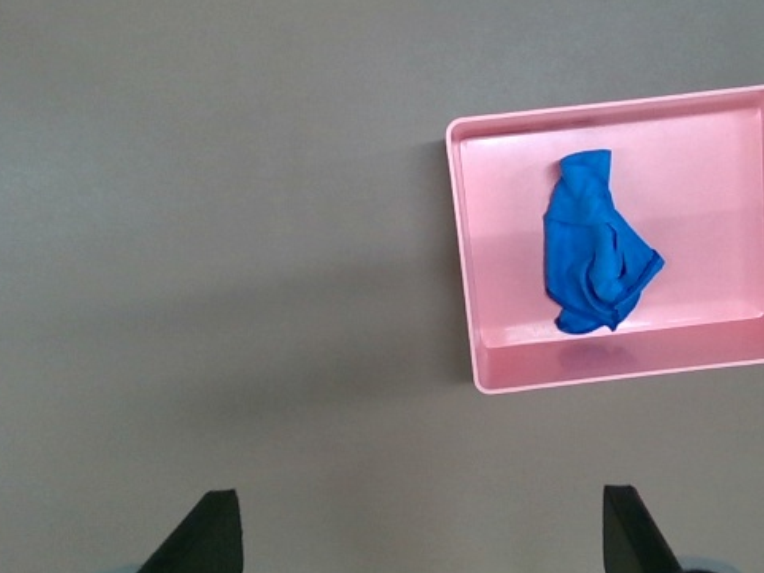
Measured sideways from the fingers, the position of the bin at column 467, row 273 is 19 millimetres to the right.
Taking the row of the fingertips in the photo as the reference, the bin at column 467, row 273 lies above it.
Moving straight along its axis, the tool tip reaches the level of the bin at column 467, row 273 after 404 millimetres.
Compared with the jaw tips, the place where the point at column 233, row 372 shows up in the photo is higher.
